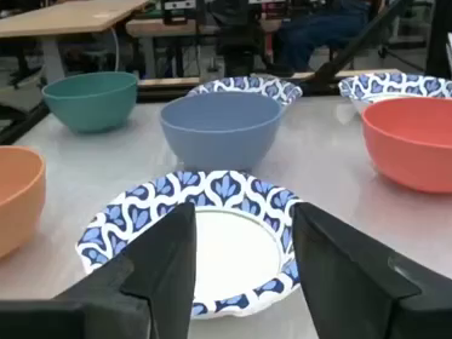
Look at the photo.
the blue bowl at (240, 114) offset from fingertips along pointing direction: 408 mm.
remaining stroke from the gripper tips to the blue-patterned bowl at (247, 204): 245 mm.
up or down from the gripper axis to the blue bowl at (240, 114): Down.
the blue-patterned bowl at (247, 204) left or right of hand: Right.
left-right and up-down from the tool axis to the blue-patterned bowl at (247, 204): Right by 28 mm, then down by 119 mm.
